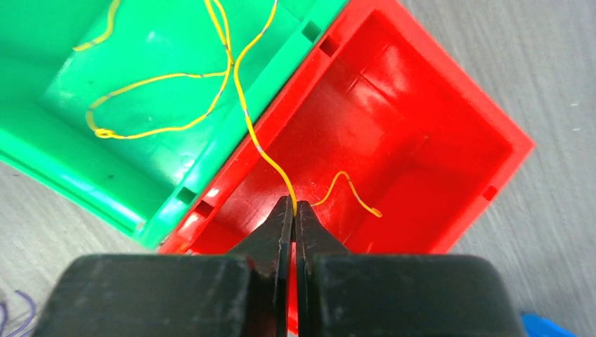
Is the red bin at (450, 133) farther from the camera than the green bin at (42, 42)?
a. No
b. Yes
b.
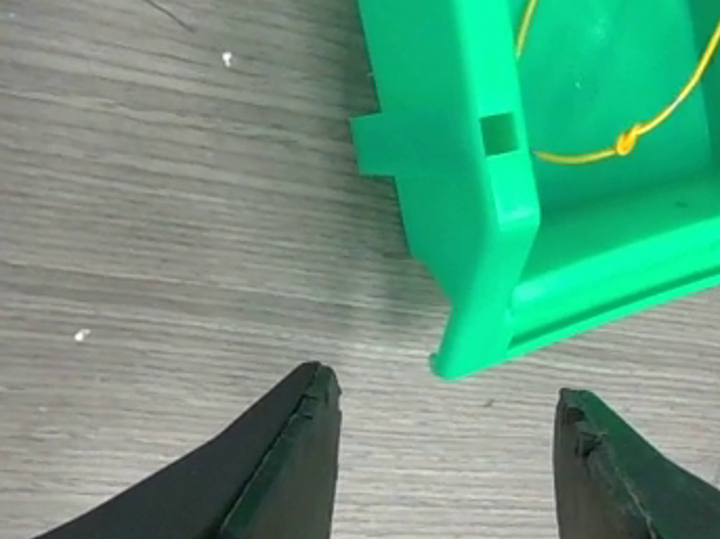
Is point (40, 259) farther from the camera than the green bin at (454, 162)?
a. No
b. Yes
b.
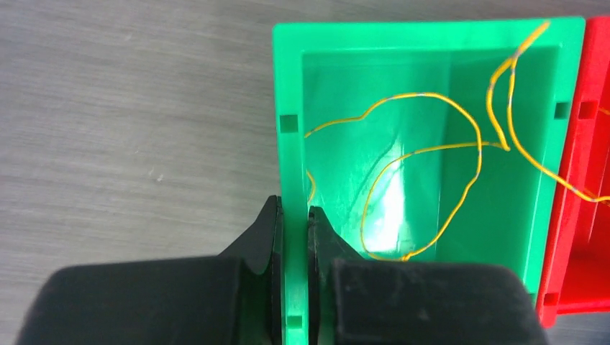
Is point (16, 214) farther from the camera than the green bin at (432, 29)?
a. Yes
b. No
a.
